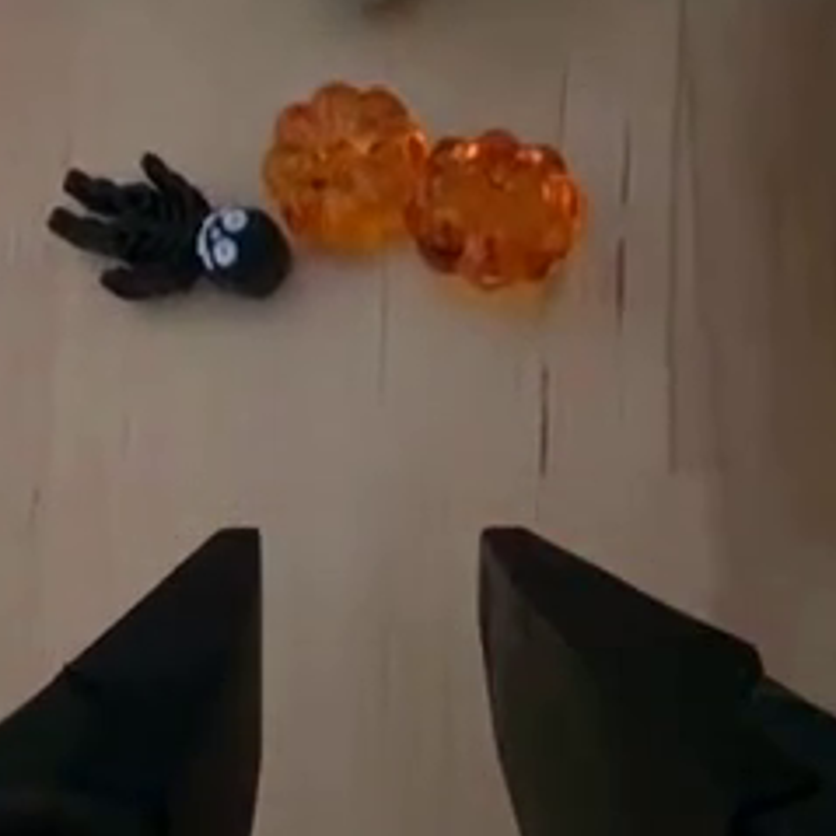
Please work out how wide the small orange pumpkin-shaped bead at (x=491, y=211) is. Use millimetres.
21 millimetres

